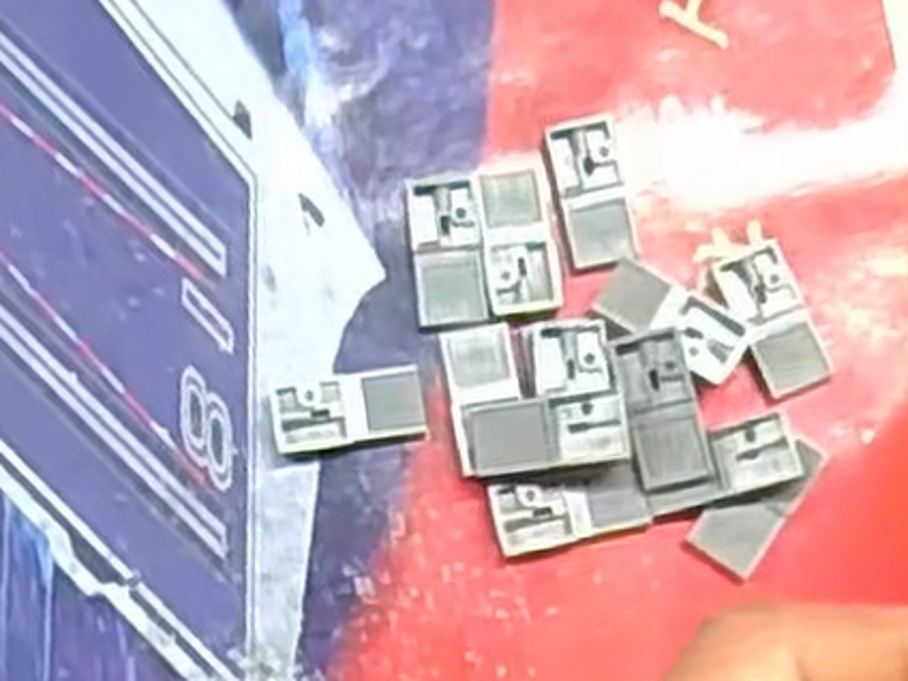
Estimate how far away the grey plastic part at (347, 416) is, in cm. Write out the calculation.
Edges: (271, 423), (424, 398)
True span ≈ 2.9 cm
Span in the image = √((424 − 271)² + (423 − 398)²) = 155 px
Focal length ≈ 1550 px
Depth = focal length × true span ÷ span in the image = 1550 × 2.9 ÷ 155 = 29.0 cm
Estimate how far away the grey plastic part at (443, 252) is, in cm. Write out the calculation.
Edges: (439, 177), (454, 327)
True span ≈ 2.8 cm
Span in the image = √((454 − 439)² + (327 − 177)²) = 151 px
Depth = focal length × true span ÷ span in the image = 1550 × 2.8 ÷ 151 = 28.7 cm
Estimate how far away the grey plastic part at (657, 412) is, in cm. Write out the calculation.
Edges: (642, 335), (680, 488)
True span ≈ 2.9 cm
Span in the image = √((680 − 642)² + (488 − 335)²) = 158 px
Depth = focal length × true span ÷ span in the image = 1550 × 2.9 ÷ 158 = 28.4 cm
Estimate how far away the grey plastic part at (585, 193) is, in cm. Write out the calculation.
Edges: (576, 119), (607, 266)
True span ≈ 2.9 cm
Span in the image = √((607 − 576)² + (266 − 119)²) = 150 px
Depth = focal length × true span ÷ span in the image = 1550 × 2.9 ÷ 150 = 30.0 cm
